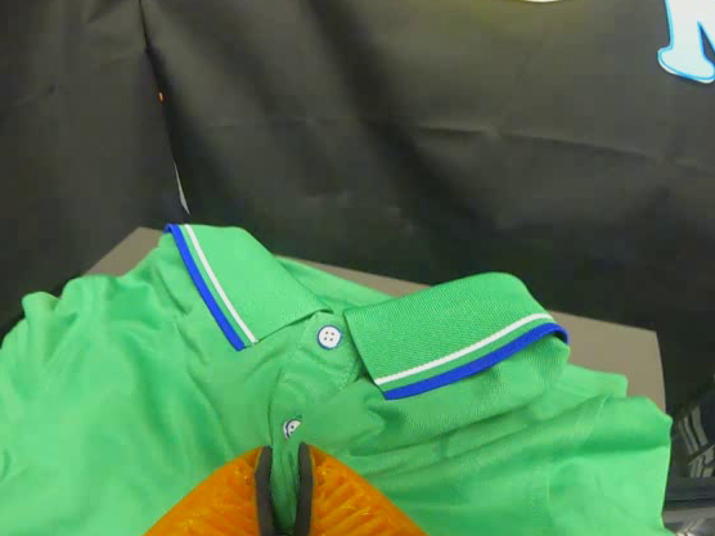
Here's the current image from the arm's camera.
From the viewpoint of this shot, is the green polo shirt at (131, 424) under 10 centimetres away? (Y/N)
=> N.
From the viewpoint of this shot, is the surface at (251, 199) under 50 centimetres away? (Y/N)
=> N.
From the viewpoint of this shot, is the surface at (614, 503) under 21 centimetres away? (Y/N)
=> Y.
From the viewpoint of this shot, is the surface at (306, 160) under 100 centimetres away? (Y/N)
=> Y.
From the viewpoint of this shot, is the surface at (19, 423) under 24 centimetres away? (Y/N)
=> Y.
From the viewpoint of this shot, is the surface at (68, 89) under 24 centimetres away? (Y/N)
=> N.
